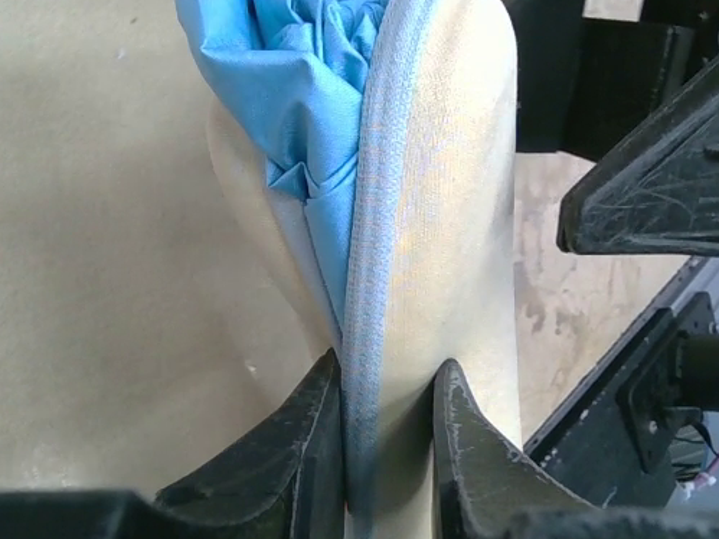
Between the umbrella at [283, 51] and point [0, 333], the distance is 0.129 m.
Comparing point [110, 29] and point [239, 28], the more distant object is point [110, 29].
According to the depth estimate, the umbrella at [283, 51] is 0.105 m from the camera.
